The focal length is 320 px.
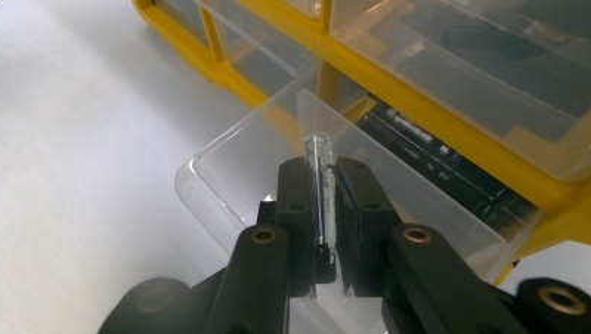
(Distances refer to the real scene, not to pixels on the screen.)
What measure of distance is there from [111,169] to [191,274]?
11.4 cm

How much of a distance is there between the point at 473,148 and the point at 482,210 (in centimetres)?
9.8

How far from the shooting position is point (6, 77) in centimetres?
31.1

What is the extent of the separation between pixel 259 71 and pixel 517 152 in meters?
0.180

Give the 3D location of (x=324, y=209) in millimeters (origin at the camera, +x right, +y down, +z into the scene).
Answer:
(8, 11, 87)

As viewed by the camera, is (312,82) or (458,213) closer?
(458,213)

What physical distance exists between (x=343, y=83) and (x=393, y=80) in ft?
0.196

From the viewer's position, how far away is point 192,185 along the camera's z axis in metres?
0.133

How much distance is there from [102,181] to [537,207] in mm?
277

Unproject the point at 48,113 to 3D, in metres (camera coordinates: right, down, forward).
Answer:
(-0.227, -0.049, 0.288)

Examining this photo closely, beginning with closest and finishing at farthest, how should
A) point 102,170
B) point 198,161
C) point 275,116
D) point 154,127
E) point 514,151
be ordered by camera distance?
point 514,151
point 198,161
point 275,116
point 102,170
point 154,127

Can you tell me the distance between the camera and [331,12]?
0.142 m

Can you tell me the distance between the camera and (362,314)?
19.8 cm

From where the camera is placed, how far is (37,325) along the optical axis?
7.93 inches

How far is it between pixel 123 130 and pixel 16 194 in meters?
0.092

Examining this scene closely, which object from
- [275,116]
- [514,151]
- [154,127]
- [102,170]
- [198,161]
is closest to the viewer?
[514,151]

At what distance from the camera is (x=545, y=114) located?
103mm

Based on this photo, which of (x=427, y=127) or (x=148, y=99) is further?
(x=148, y=99)

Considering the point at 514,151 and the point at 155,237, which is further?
the point at 155,237

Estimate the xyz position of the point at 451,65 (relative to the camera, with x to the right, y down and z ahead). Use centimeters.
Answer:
(5.9, -3.8, 12.1)

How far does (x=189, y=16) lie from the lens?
0.278 meters

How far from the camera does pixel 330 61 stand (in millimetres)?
157

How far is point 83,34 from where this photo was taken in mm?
341
